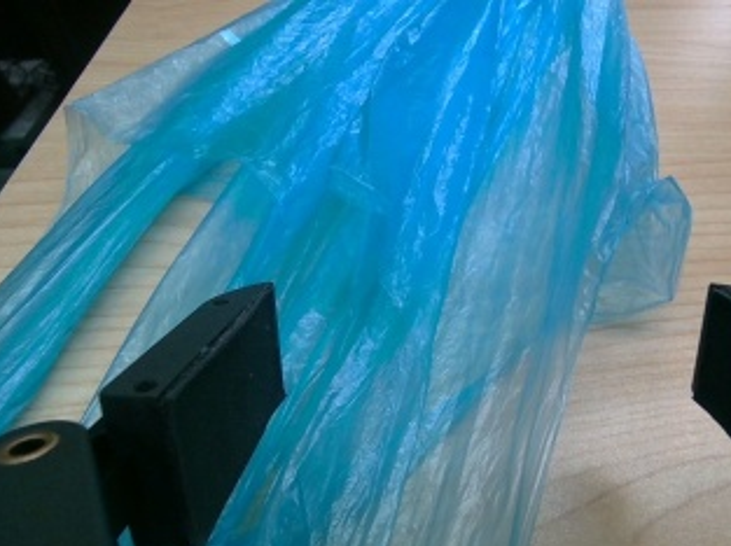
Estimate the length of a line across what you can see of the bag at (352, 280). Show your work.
True size ≈ 19.1 cm
Edge pixels: (5, 280), (676, 280)
Size in the image = 676 - 5 = 671 px
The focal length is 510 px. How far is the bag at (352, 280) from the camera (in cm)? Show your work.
Distance from the camera = focal length * true size / size in the image = 510 * 19.1 / 671 = 14.5 cm
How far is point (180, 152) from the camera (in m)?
0.171
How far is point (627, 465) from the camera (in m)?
0.121
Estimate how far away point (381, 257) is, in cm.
15.0
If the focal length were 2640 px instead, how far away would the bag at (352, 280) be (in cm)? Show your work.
Distance from the camera = focal length * true size / size in the image = 2640 * 19.1 / 671 = 75.1 cm
